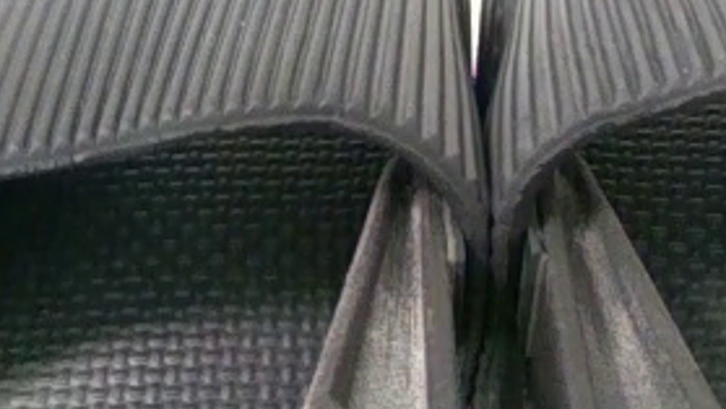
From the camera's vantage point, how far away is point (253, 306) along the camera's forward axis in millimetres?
114

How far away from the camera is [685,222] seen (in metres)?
0.116

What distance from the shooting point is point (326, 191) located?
0.395ft

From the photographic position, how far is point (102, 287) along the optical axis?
0.395 feet

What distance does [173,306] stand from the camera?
0.116 meters

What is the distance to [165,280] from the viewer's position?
119mm

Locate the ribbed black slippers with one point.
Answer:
[170,29]

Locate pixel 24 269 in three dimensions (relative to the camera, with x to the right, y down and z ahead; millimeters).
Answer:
(-46, 9, 121)

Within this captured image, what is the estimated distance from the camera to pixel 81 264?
0.122 metres

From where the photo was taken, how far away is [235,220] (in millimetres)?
122
